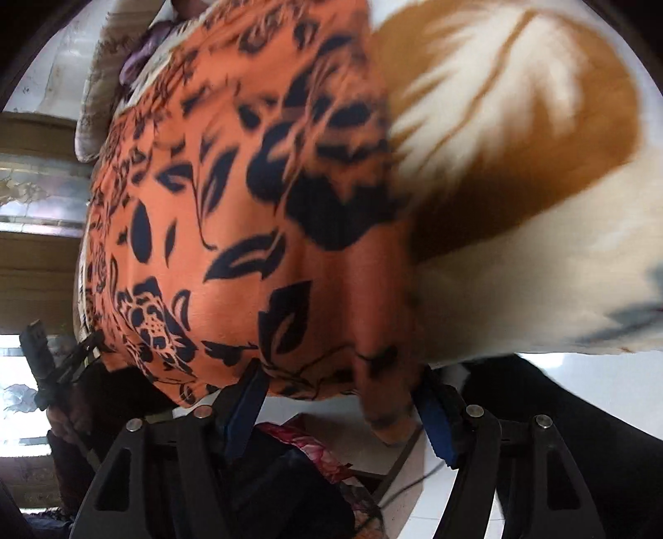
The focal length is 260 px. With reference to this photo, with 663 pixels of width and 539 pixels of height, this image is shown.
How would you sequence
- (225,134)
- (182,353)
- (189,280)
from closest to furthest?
1. (225,134)
2. (189,280)
3. (182,353)

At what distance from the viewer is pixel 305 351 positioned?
3.45 inches

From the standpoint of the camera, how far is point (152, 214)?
102mm

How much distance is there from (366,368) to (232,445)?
2.02 inches

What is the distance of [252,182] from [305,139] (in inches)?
0.87

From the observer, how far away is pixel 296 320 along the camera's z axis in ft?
0.266

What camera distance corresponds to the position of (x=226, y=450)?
61 mm

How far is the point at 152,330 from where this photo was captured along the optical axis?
0.406 feet

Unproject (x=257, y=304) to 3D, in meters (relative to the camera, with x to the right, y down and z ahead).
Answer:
(-0.029, 0.004, 0.088)

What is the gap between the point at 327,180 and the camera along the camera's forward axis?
6.5cm

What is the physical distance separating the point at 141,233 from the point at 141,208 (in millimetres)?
14

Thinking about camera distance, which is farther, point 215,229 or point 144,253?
point 144,253

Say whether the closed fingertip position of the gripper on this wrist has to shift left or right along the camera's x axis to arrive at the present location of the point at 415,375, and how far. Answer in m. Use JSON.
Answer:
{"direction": "right", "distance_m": 0.029}

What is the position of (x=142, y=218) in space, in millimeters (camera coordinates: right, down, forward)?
(-105, -40, 104)

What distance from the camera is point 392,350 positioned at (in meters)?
0.078

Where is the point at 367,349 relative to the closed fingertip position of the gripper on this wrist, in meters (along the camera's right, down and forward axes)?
(0.008, -0.019, -0.051)

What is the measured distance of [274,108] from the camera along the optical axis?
0.068 meters

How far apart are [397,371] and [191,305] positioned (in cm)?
8.7

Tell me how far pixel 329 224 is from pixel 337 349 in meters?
0.043

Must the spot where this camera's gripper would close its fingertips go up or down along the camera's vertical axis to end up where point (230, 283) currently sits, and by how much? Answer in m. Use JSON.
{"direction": "up", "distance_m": 0.040}

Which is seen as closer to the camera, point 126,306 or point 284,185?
point 284,185

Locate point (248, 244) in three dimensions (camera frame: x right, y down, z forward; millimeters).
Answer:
(-30, -16, 81)

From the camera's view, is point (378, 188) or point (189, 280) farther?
point (189, 280)

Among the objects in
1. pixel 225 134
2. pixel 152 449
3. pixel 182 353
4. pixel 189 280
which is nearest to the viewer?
pixel 152 449

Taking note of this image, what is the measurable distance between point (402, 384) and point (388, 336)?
24 millimetres

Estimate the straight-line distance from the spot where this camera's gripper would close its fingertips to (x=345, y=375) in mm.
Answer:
33

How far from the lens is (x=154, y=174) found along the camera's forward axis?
0.322ft
